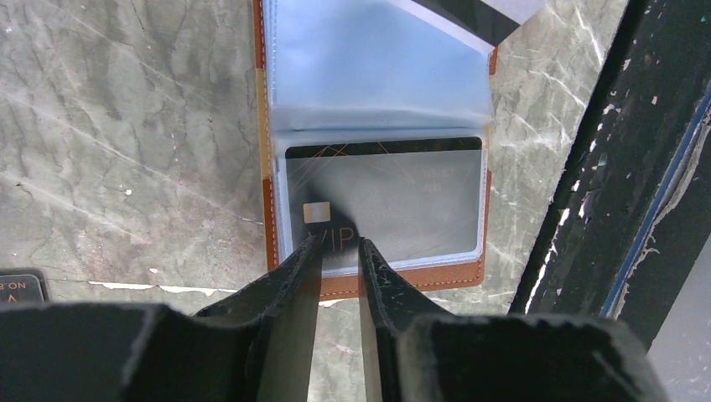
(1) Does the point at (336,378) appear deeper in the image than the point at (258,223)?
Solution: yes
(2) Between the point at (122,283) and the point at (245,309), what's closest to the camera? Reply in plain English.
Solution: The point at (122,283) and the point at (245,309) differ in depth, and the closer of them is the point at (245,309).
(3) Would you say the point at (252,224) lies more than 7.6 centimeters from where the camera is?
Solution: yes
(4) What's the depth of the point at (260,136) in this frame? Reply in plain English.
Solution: The estimated depth of the point at (260,136) from the camera is 14.9 centimeters.
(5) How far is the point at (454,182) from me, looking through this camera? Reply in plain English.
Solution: From the lens, the point at (454,182) is about 16.0 centimeters away.
